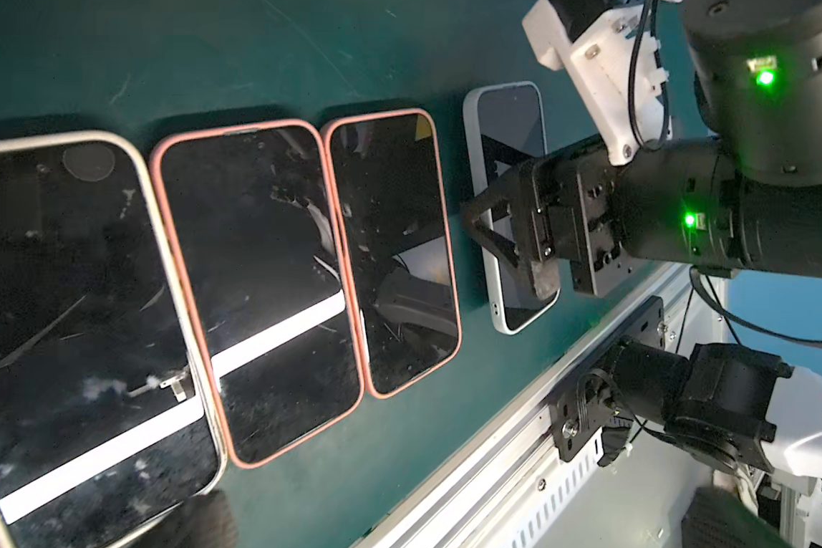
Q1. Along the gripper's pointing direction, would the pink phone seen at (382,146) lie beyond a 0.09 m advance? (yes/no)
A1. yes

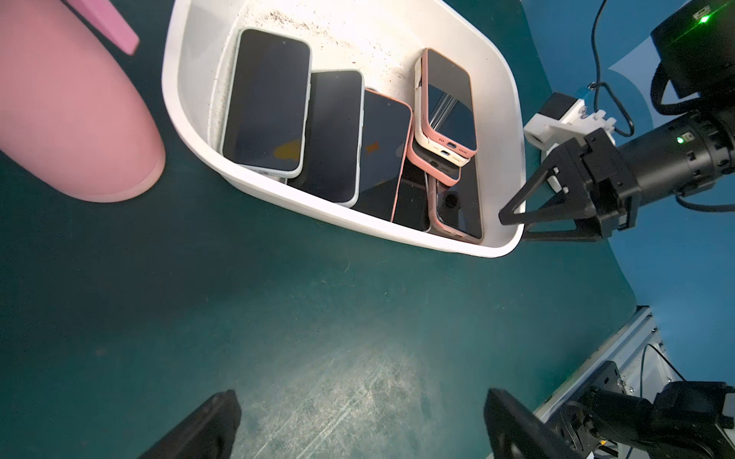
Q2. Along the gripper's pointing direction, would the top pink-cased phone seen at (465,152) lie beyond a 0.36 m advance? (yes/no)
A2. no

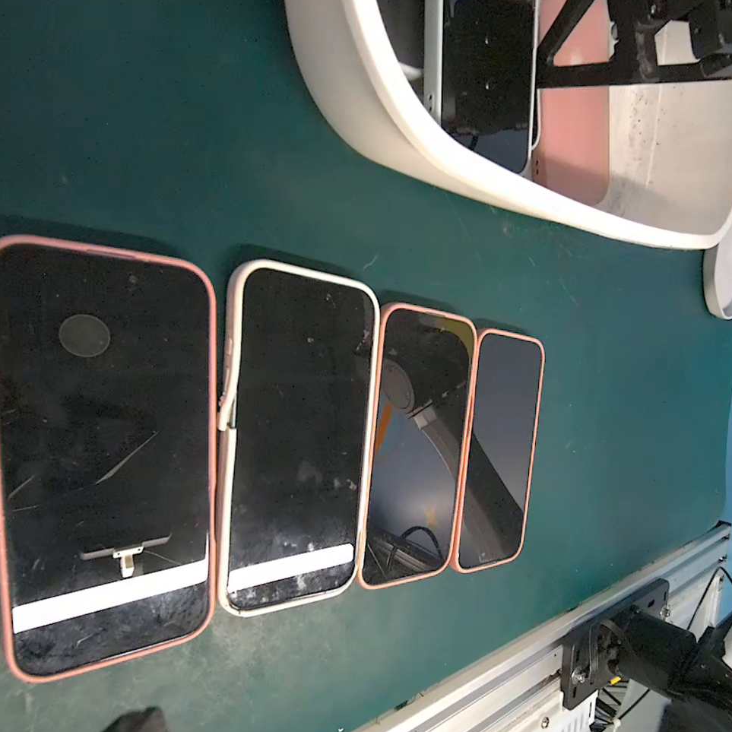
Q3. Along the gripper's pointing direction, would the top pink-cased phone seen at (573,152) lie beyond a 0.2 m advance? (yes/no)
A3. yes

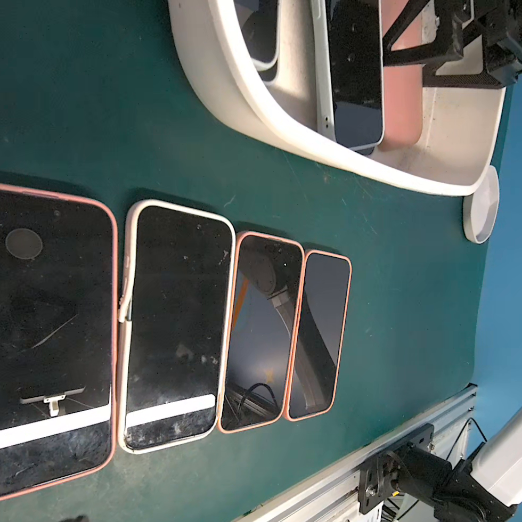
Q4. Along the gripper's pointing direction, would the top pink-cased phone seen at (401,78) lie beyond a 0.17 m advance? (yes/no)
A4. yes

